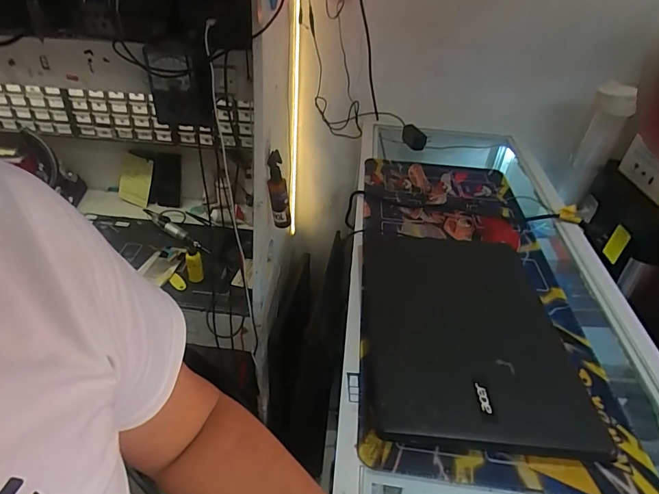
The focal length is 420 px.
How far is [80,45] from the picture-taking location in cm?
82.6

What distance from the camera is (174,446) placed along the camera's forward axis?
35.3cm

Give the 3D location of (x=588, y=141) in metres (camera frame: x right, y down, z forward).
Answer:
(0.574, -0.236, 0.991)

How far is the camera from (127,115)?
3.541ft

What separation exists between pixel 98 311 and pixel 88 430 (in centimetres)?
5.7

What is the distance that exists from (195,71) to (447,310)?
24.01 inches

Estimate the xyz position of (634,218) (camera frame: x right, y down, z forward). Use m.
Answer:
(0.669, -0.063, 0.991)

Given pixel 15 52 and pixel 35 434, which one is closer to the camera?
pixel 35 434

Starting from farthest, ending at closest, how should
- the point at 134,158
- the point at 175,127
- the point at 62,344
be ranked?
the point at 134,158 > the point at 175,127 > the point at 62,344

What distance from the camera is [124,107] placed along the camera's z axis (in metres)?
1.070

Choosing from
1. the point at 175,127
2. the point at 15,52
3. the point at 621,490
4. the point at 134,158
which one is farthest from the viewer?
the point at 134,158

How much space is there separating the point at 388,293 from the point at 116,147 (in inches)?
42.01

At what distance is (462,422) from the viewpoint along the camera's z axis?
0.454 metres

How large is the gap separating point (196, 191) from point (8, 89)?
1.823 feet

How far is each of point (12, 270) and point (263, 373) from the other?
94.3 cm

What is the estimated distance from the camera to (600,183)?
1.054 meters

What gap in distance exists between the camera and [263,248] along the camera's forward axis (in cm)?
87.3

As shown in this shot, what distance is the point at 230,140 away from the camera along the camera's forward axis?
1083 millimetres

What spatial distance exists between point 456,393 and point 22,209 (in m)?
0.447

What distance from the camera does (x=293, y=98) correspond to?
1.078m

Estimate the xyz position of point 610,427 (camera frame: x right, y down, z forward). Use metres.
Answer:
(0.309, 0.200, 0.494)

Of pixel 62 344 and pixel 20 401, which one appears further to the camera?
pixel 62 344
